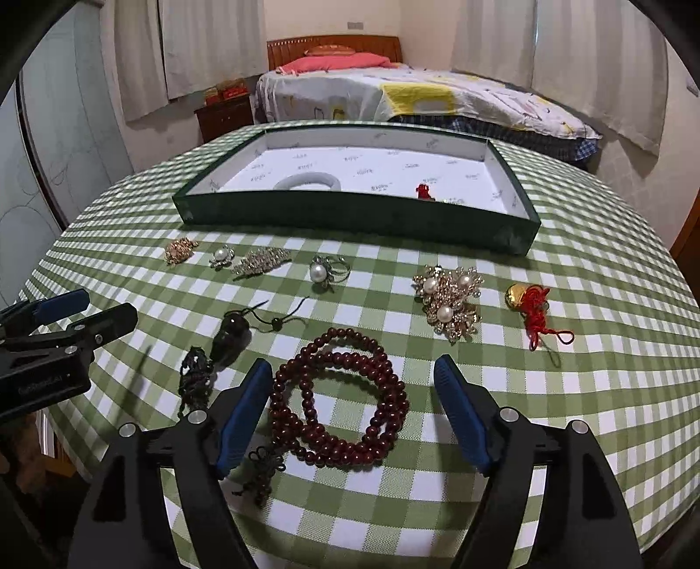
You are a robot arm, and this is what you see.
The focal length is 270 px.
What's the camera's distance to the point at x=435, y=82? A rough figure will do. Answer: 650 mm
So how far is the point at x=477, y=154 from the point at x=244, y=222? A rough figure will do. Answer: 305 mm
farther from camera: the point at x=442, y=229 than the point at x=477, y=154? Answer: nope
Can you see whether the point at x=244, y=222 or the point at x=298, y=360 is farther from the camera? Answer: the point at x=244, y=222
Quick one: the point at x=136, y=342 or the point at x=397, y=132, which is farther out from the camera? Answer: the point at x=397, y=132
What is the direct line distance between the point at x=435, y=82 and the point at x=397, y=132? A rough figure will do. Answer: 621 mm
